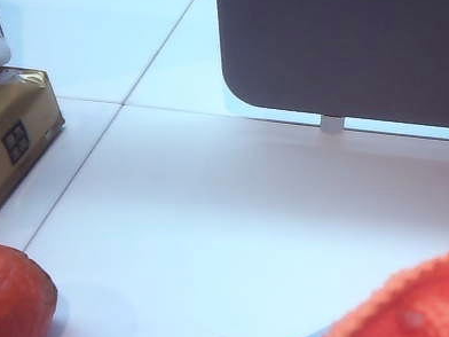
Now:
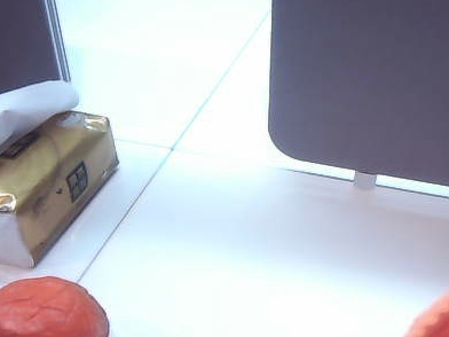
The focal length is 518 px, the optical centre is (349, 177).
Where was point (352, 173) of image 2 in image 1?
[317, 118]
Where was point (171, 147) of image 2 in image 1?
[121, 102]
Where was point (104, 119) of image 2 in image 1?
[42, 74]
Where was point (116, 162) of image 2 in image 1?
[61, 120]
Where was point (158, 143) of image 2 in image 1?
[107, 99]
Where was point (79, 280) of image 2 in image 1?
[26, 246]
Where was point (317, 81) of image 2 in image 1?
[270, 18]
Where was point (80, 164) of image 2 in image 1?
[17, 123]
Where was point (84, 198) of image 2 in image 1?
[27, 160]
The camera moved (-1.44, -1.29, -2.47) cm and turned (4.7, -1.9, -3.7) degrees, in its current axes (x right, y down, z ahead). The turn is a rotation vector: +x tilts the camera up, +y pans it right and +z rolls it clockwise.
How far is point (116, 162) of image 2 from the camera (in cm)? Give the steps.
Match in image 1: (61, 120)
Lens distortion: small
With the camera's turn undone = (61, 120) rotated by (-4.7, 1.9, 3.7) degrees = (88, 146)
Shift in x = 88 - 116 = -28 px
Pixels from centre = 88 - 349 = -261 px
Depth = (focal length · move right - pixels from centre · move ahead) / shift = (518 · (-1.44) - (-261) · (-2.47)) / (-28) = (-745.92 - 644.67) / (-28) = -1390.59 / (-28) = 49.7 cm
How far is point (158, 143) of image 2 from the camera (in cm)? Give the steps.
Match in image 1: (107, 99)
Lens distortion: small
With the camera's turn undone = (107, 99) rotated by (-4.7, 1.9, 3.7) degrees = (134, 128)
Shift in x = 134 - 158 = -24 px
Pixels from centre = 134 - 349 = -215 px
Depth = (focal length · move right - pixels from centre · move ahead) / shift = (518 · (-1.44) - (-215) · (-2.47)) / (-24) = (-745.92 - 531.05) / (-24) = -1276.97 / (-24) = 53.2 cm
